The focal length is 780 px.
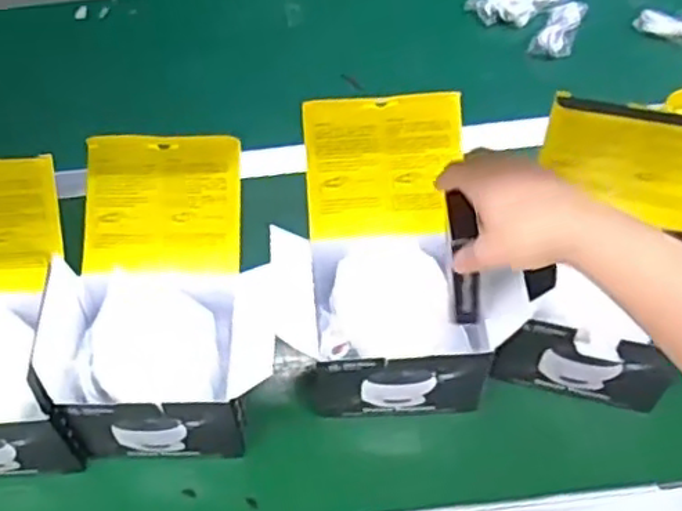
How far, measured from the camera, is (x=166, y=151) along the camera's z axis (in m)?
0.701

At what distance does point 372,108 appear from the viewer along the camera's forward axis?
70.0cm

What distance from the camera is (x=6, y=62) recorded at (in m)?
0.999

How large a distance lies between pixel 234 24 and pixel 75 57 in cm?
22.2

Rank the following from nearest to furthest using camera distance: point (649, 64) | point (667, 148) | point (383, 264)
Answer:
point (667, 148) < point (383, 264) < point (649, 64)

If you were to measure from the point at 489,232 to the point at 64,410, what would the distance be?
37.1 cm

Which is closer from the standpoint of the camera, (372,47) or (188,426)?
(188,426)

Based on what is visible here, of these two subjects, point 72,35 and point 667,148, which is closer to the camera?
point 667,148

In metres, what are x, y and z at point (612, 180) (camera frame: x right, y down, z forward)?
(0.230, -0.065, 0.687)

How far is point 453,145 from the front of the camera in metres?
0.707

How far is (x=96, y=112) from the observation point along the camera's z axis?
1.040 metres

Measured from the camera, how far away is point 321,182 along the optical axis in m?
0.713

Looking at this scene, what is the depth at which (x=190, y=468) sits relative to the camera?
0.724 meters

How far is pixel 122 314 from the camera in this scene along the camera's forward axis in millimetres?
686

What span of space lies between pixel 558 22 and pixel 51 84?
673 mm

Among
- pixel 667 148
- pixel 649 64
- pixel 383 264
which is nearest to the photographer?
pixel 667 148

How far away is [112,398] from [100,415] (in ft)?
0.066

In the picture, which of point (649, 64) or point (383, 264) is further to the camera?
point (649, 64)

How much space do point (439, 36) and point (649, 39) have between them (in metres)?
0.258

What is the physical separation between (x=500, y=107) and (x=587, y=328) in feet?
1.275

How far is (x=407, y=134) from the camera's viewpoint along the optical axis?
703mm

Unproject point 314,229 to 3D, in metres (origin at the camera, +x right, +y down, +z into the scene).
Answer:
(-0.025, -0.024, 0.726)

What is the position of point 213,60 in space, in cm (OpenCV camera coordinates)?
(-17.7, -27.1, 106.0)
